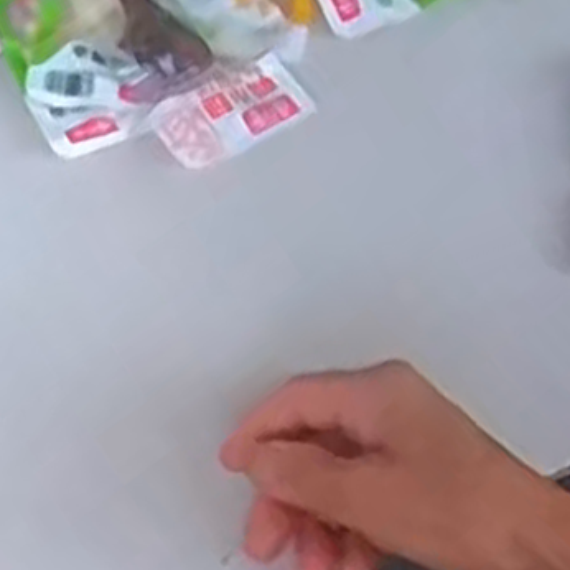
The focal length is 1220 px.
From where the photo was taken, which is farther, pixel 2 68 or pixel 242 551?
pixel 2 68

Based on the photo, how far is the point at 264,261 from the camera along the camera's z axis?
0.582 meters

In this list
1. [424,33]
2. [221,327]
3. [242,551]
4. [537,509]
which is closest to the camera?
[537,509]

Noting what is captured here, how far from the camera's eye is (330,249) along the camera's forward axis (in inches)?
22.73

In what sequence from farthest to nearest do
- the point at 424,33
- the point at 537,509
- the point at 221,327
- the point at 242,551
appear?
the point at 424,33 > the point at 221,327 > the point at 242,551 > the point at 537,509

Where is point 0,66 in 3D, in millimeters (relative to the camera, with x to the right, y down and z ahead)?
(-147, -113, 618)

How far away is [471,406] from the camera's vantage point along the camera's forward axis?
563 mm

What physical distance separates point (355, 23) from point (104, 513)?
0.293m

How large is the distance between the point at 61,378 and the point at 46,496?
57 mm

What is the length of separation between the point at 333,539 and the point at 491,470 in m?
0.072

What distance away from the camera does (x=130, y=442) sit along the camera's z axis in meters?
0.507

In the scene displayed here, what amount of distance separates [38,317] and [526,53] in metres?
0.279

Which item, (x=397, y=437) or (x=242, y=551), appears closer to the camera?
(x=397, y=437)

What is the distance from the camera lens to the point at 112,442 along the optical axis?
0.509 meters

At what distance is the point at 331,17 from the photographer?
63.9 cm

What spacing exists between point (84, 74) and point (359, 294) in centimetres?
17.9

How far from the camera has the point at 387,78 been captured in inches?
24.05

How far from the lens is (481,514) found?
0.408 meters

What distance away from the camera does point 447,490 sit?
1.359ft

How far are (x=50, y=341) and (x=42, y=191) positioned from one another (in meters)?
0.082

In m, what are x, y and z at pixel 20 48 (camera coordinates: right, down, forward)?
(-0.137, -0.123, 0.621)

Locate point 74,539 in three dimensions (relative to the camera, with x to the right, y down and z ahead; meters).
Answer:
(-0.084, 0.101, 0.485)

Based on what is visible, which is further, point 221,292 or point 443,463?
point 221,292
